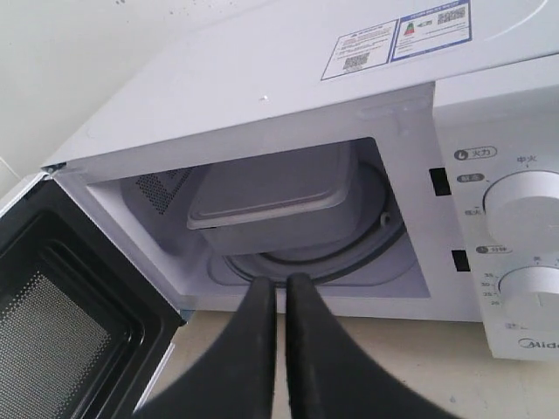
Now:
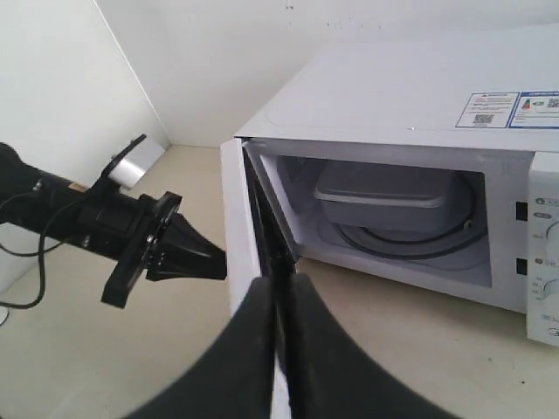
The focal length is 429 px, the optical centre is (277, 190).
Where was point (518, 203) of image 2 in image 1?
[433, 171]
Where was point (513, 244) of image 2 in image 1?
[441, 232]
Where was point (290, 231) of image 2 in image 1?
[168, 283]
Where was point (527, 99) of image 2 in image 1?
[410, 22]
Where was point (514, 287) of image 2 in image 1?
[458, 291]
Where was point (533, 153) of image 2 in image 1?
[432, 84]
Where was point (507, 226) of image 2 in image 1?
[427, 207]
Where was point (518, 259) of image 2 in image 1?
[454, 252]
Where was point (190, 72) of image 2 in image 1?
[33, 109]
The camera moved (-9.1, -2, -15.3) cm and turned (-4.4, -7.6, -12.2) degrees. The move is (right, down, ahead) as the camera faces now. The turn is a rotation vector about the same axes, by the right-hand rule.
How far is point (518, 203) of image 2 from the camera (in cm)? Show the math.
Same point in image 1: (433, 171)
Lens distortion: small
Without the rotation = (433, 171) rotated by (4.4, 7.6, 12.2) degrees = (506, 178)
Shift in y = 178 - 203 = -25 px
Pixels from centre = 178 - 190 = -12 px
Depth = (focal length · move down - pixels from centre · move ahead) / shift = (429 · (-2) - (-12) · (-15.3)) / (-25) = (-858 - 183.6) / (-25) = -1041.6 / (-25) = 41.7 cm
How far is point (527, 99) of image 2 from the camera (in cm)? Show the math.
Same point in image 1: (410, 22)
Lens distortion: small
Without the rotation = (410, 22) rotated by (4.4, 7.6, 12.2) degrees = (521, 13)
Shift in y = 13 - 99 = -86 px
Pixels from centre = 13 - 190 = -177 px
Depth = (focal length · move down - pixels from centre · move ahead) / shift = (429 · (-2) - (-177) · (-15.3)) / (-86) = (-858 - 2708.1) / (-86) = -3566.1 / (-86) = 41.5 cm
